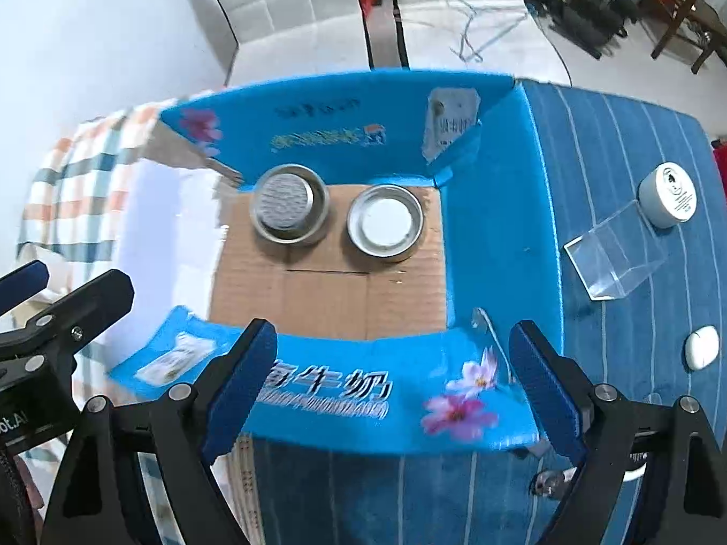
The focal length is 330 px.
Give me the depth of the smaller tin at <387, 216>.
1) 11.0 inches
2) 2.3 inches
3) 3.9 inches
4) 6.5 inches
1

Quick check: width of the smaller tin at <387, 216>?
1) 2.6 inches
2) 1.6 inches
1

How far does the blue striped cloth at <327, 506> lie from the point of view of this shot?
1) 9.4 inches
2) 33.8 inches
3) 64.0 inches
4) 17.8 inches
1

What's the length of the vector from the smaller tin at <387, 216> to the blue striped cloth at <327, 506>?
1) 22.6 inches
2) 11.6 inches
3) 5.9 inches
2

